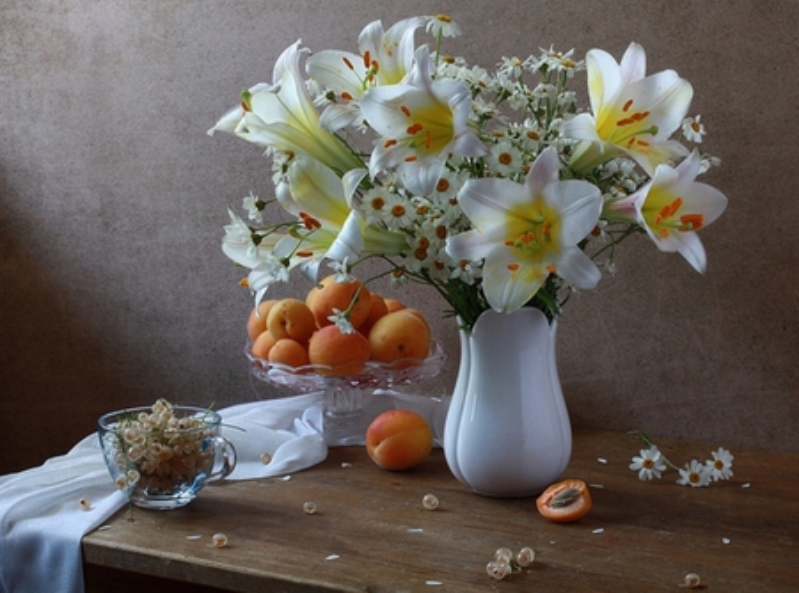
Operator: Can you tell how far the apricot near column 338, row 300 is from the camera (m)? Roughly is fine. Leave out the unit.
Robot: 1.4
Operator: Range to the bouquet of flowers (m)? Roughly is fine. Leave out the unit.
Robot: 1.2
Operator: How far is the bouquet of flowers near column 469, row 167 to the white ceramic vase near column 508, row 407 (m)? Roughly is fine. Leave out the unit.
Robot: 0.2
Operator: Determine whether the white ceramic vase is positioned at a distance of less than 0.7 metres from the camera. Reply YES or NO.
Robot: NO
